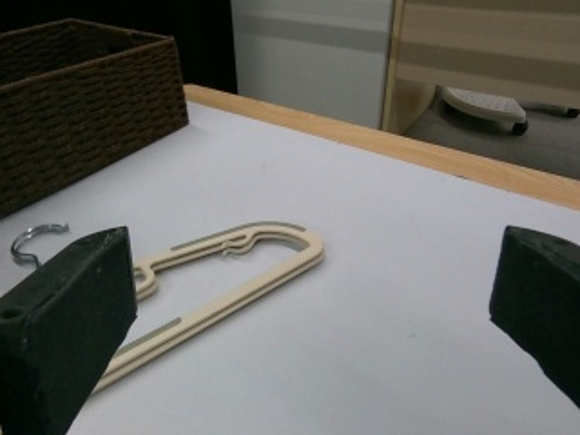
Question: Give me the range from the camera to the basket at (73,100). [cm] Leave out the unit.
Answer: 41.9

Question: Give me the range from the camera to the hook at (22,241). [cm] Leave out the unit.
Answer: 37.5

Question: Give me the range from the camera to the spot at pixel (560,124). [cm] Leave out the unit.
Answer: 180.2

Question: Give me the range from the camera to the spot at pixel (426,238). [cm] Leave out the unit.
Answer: 36.0

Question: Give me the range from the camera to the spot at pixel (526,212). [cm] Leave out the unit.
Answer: 38.3

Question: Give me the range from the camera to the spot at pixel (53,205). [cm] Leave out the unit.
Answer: 42.2

